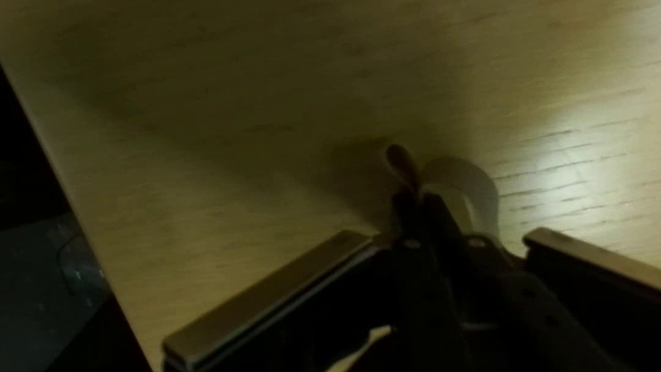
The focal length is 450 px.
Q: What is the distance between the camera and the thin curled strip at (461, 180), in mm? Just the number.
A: 162
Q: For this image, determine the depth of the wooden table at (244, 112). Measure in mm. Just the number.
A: 167
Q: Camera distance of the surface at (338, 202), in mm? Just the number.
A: 177
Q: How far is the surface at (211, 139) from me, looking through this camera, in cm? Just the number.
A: 17.1
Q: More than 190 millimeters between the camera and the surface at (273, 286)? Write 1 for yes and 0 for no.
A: 0
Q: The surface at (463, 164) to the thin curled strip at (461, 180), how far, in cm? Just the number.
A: 0.8
